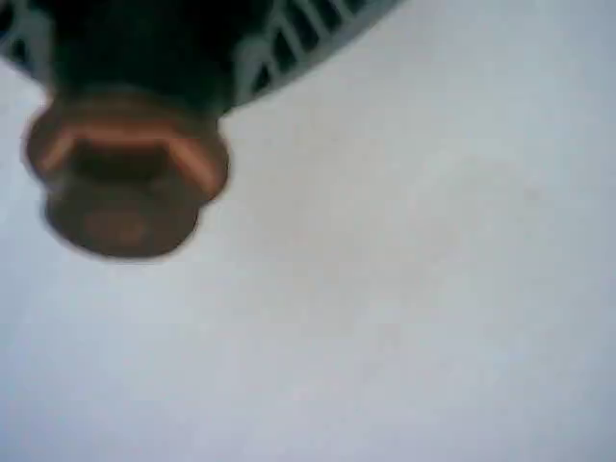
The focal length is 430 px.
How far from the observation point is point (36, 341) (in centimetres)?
22.0

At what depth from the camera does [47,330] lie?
0.223 meters

